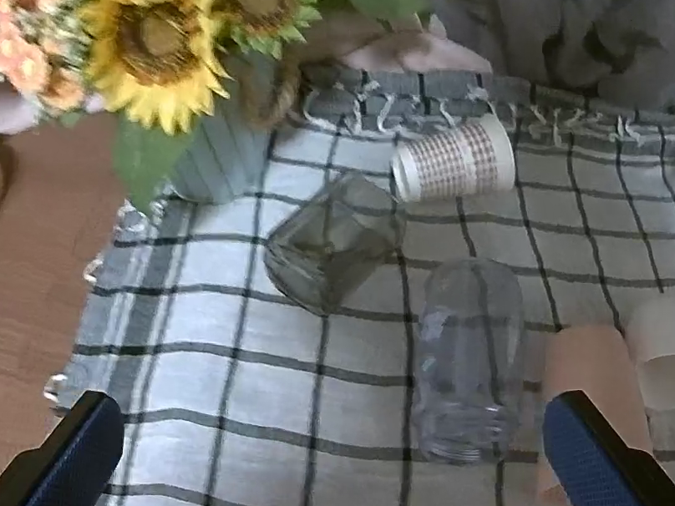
Suppose the robot is aiming for the white cup at (665, 331) but is positioned above the gingham paper cup at (470, 159) by mistake. To fix this, should it move right or left?
Answer:
Right.
To line the white cup at (665, 331) up vertically with the gingham paper cup at (470, 159) in the picture, must the white cup at (665, 331) slide to the right?
Answer:
No.
